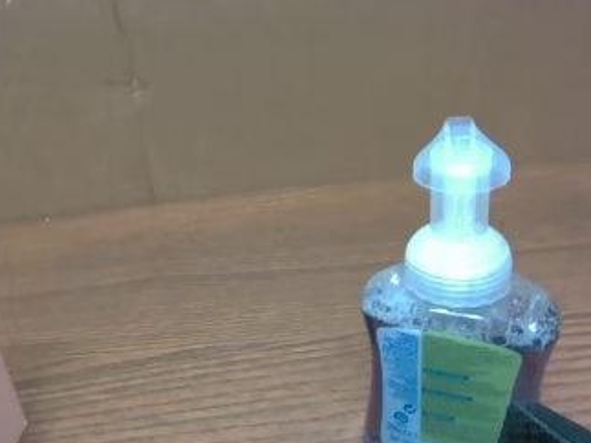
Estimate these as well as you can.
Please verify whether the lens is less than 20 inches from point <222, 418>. yes
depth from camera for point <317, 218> Estimated at 567 millimeters.
